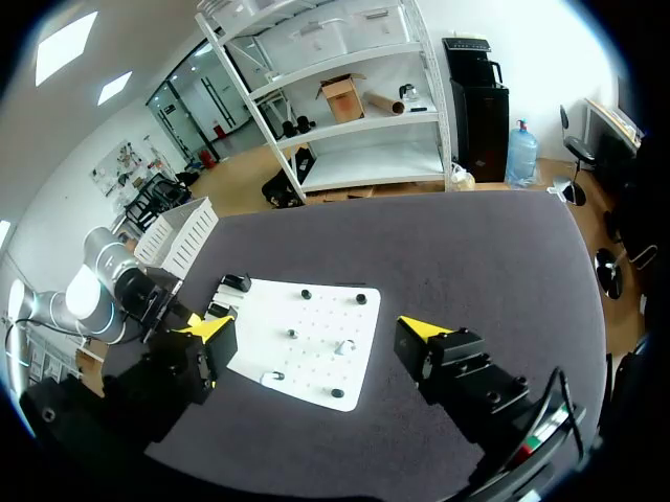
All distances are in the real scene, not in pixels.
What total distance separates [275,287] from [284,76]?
49.65 inches

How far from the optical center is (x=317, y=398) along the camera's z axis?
21.0cm

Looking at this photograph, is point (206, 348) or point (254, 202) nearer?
point (206, 348)

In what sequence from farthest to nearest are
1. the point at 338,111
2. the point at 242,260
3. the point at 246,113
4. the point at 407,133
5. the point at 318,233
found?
the point at 246,113
the point at 407,133
the point at 338,111
the point at 242,260
the point at 318,233

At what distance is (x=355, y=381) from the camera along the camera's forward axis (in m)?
0.211

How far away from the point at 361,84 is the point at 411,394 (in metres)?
1.749

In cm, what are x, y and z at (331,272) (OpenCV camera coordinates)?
(1.4, 4.3, 33.2)

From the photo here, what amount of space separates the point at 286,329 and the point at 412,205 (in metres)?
0.286

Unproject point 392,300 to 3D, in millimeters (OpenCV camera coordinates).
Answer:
(90, 73, 267)

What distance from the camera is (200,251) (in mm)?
523

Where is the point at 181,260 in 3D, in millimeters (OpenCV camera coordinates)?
(-350, 43, 473)

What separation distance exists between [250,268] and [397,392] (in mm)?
327

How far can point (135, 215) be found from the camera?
2.673 m

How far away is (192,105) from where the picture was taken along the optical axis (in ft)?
9.996

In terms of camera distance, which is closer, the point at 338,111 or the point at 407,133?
the point at 338,111

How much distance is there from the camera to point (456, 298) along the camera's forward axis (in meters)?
0.232

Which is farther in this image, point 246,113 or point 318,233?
point 246,113

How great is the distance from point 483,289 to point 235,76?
5.189 ft

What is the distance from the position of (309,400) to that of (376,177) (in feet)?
4.771

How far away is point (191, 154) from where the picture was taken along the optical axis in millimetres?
3414

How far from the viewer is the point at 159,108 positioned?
303.6 cm

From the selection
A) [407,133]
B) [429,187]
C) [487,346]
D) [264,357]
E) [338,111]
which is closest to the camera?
[487,346]

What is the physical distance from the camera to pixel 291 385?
231 millimetres
